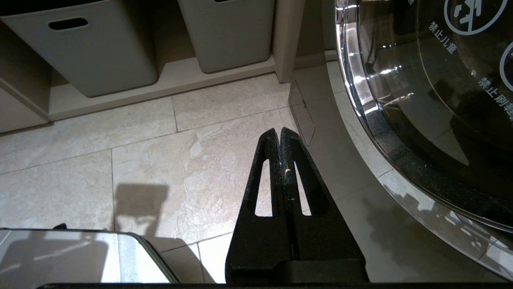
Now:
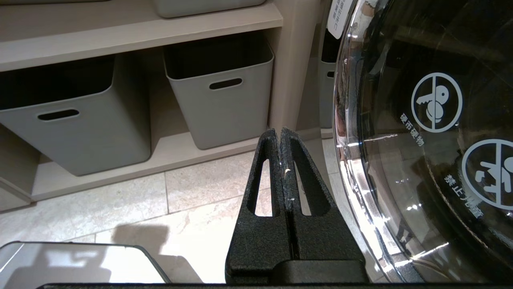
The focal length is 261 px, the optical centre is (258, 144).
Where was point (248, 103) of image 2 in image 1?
[252, 20]
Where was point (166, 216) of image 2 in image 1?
[175, 134]
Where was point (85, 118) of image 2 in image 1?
[94, 30]
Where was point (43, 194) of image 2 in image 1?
[59, 113]
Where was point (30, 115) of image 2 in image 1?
[41, 22]
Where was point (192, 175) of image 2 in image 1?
[198, 98]
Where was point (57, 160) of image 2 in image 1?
[69, 78]
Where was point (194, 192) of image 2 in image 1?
[201, 114]
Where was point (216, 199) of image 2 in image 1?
[221, 119]
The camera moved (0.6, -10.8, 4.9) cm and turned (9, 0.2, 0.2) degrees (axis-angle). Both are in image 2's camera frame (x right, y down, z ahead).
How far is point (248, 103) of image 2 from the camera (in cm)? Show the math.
Same point in image 1: (252, 20)
Lens distortion: small
With the camera's turn undone = (252, 20) rotated by (-9, -0.2, -0.2) degrees = (251, 67)
Parallax in y = 67 - 103 = -36 px
Pixels from centre = 67 - 144 = -77 px
Depth = (focal length · move down - pixels from centre · move ahead) / parallax = (261 · (-10.8) - (-77) · 4.9) / (-36) = (-2818.8 - (-377.3)) / (-36) = -2441.5 / (-36) = 67.8 cm
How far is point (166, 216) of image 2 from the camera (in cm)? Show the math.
Same point in image 1: (175, 134)
Lens distortion: small
With the camera's turn undone = (175, 134) rotated by (-9, -0.2, -0.2) degrees = (173, 175)
Parallax in y = 175 - 216 = -41 px
Pixels from centre = 175 - 144 = 31 px
Depth = (focal length · move down - pixels from centre · move ahead) / parallax = (261 · (-10.8) - 31 · 4.9) / (-41) = (-2818.8 - 151.9) / (-41) = -2970.7 / (-41) = 72.5 cm
